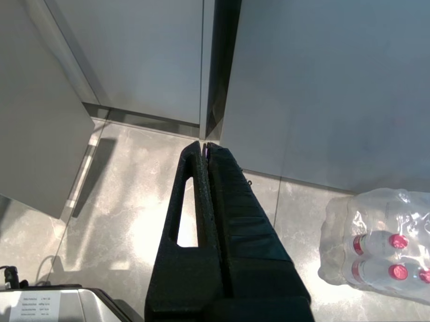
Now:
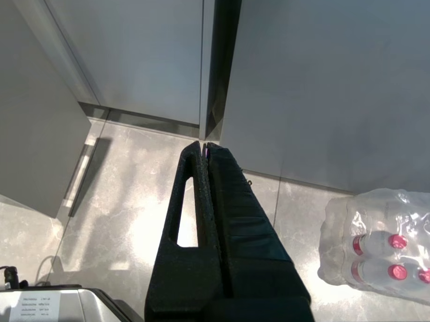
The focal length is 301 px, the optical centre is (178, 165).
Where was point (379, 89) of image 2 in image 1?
[380, 88]
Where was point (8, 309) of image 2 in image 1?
[8, 308]
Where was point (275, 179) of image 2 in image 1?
[276, 179]
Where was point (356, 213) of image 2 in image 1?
[357, 212]
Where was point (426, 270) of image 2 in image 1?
[427, 270]
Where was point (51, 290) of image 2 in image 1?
[51, 290]
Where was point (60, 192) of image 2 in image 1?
[64, 192]
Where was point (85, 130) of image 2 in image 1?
[89, 130]
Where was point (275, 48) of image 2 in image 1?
[276, 47]
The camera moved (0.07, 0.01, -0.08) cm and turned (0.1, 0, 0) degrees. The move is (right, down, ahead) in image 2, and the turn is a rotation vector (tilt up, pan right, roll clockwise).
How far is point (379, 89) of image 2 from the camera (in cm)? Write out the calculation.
Match in image 1: (380, 88)
Lens distortion: too large to triangulate
Depth by eye ≈ 45.6 cm
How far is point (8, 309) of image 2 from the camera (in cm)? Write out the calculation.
Match in image 1: (8, 308)
Lens distortion: small
Corrected for the turn = (8, 308) rotated by (-0.1, 0, 0) degrees = (8, 309)
Shift in x = 8 - 8 = 0 px, too small to triangulate
Depth by eye ≈ 59.6 cm
